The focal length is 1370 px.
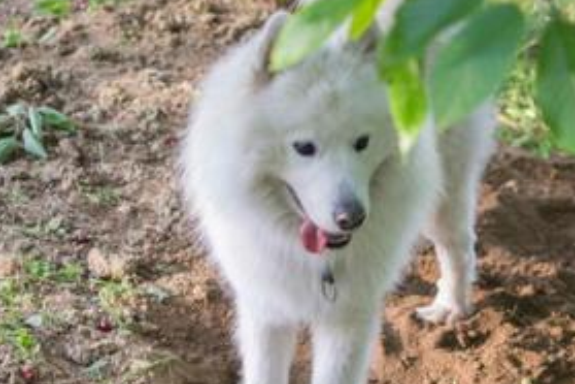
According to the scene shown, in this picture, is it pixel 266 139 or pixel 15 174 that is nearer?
pixel 266 139

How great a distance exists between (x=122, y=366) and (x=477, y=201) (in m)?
1.78

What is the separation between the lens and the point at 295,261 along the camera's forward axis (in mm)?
3964

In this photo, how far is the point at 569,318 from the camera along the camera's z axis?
4.87 meters

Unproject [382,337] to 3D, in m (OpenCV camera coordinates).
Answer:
(0.34, 0.53, 4.92)

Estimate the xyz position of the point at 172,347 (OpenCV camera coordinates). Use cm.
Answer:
(-39, 52, 455)

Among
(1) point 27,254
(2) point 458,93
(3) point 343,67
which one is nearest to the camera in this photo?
(2) point 458,93

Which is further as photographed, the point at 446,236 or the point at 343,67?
the point at 446,236

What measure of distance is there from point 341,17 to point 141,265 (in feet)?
10.0

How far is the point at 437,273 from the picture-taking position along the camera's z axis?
535 cm

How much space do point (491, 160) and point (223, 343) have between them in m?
1.65

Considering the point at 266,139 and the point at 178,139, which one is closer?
the point at 266,139

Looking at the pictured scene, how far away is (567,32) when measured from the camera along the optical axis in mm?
1812

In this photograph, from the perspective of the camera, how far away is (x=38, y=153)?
5066mm

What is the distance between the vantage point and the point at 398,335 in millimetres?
4896

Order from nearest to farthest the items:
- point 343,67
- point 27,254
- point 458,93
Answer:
1. point 458,93
2. point 343,67
3. point 27,254

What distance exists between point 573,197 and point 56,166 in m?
2.16

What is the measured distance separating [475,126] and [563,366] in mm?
863

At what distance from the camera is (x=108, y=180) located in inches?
202

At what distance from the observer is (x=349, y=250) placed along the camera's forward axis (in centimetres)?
397

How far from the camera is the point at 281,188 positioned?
387cm

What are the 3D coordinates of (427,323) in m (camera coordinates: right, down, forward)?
(0.51, 0.47, 4.90)

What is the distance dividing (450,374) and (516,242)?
91cm
